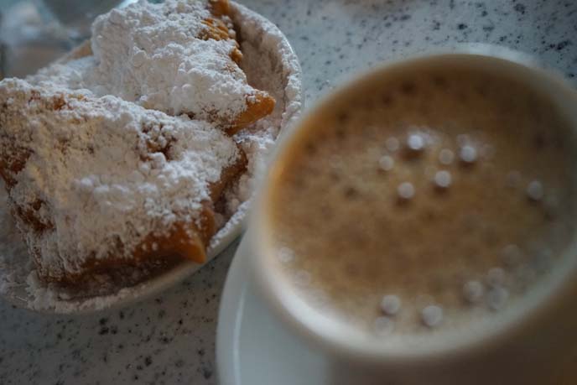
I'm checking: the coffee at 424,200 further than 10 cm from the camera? Yes.
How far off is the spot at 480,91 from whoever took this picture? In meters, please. That's 0.225 m.
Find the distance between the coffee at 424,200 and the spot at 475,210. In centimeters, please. 1.2 cm
